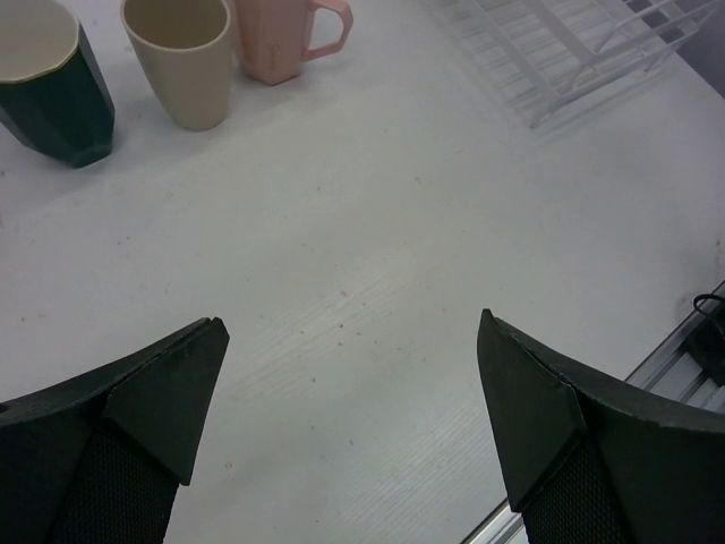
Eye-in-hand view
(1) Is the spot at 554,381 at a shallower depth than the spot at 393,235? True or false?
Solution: true
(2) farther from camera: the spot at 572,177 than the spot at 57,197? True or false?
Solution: true
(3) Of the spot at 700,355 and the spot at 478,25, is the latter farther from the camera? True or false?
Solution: true
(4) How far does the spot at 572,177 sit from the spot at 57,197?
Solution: 0.503 m
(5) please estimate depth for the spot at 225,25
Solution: 0.335 m
